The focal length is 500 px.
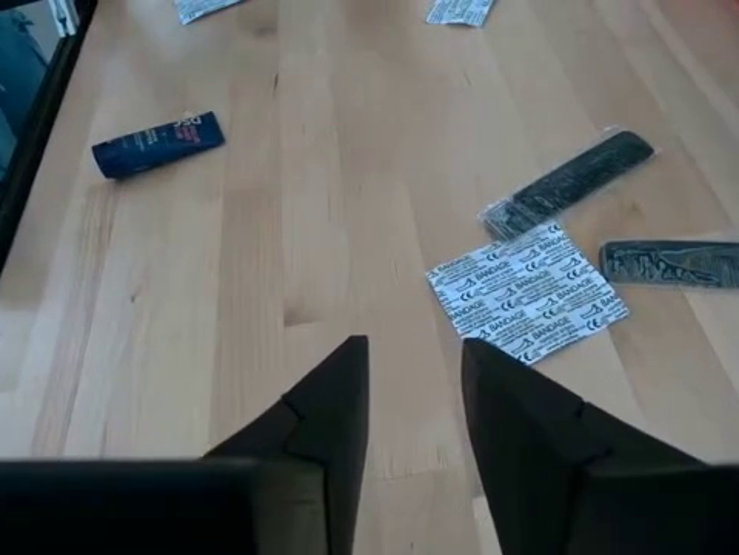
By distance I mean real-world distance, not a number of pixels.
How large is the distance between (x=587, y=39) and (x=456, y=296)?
26.3cm

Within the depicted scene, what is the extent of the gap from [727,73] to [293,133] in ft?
1.085

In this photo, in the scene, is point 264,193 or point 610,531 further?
point 264,193

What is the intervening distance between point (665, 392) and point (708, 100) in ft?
0.739

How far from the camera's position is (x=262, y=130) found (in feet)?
1.389

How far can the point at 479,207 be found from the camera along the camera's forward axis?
0.338 metres

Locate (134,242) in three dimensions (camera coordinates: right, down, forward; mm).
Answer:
(-180, -27, 382)

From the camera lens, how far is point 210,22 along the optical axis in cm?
53.5

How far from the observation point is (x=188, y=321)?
334 mm

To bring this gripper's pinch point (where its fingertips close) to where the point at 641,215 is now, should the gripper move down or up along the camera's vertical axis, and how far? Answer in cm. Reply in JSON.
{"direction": "up", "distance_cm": 5.7}

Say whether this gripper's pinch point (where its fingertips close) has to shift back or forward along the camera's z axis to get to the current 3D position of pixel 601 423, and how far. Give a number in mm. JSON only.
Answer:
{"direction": "back", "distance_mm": 40}

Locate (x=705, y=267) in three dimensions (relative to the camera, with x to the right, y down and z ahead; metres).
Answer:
(0.194, -0.006, 0.285)

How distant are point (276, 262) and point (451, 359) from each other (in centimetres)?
13.9

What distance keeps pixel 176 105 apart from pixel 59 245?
6.53 inches

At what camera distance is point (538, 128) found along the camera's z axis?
1.201 ft

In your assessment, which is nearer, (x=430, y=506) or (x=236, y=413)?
(x=430, y=506)

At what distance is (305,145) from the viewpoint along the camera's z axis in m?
0.403

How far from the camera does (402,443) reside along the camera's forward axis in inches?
10.50

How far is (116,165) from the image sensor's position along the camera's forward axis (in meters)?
0.409

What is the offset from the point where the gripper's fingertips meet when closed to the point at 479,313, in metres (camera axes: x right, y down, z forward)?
(0.054, 0.004, 0.188)

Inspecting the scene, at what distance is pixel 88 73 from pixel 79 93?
1.25 inches

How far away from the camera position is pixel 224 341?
1.052 feet

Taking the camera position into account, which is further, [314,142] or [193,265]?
[314,142]

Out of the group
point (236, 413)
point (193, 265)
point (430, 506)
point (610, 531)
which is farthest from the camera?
point (193, 265)

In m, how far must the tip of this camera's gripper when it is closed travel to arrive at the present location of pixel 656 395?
0.204

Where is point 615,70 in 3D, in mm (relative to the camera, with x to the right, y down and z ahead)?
(190, -160, 382)

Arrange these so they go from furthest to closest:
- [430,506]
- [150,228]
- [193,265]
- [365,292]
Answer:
[150,228] > [193,265] > [365,292] > [430,506]
